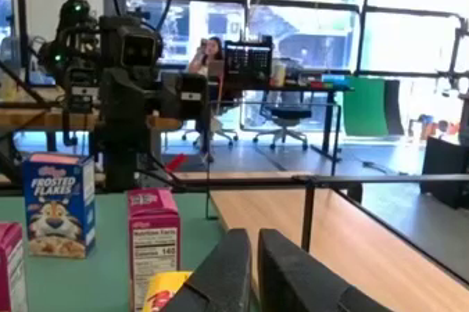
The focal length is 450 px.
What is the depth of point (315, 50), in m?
4.011
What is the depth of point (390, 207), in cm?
294.8
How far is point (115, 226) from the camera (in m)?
0.617
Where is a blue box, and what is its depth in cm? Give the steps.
Position in the image: (57, 174)
Endpoints: (25, 206), (93, 206)
Apparent span = 93 − 25 = 68 px
Actual span ≈ 7.9 cm
Distance from the camera = focal length × actual span ÷ apparent span = 450 × 7.9 ÷ 68 = 52.3 cm
